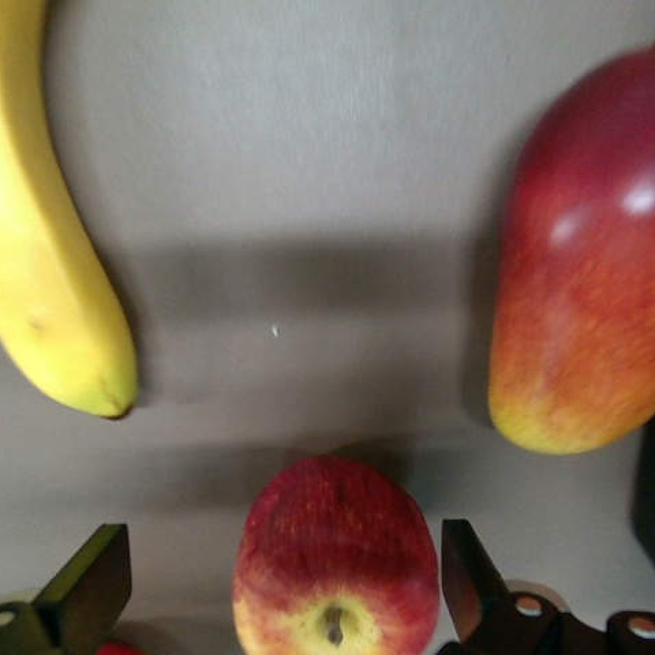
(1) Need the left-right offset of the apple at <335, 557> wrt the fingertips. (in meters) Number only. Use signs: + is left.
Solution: -0.014
